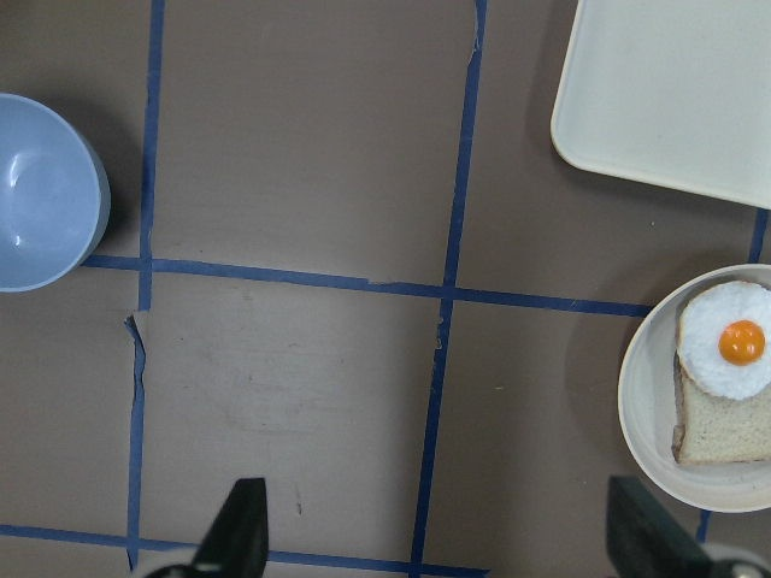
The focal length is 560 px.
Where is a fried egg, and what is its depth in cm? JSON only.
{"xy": [724, 328], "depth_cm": 42.2}
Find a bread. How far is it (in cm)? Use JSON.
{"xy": [718, 430], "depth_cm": 44.4}
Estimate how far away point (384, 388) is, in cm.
45.5
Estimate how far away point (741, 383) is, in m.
0.429
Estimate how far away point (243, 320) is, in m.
0.446
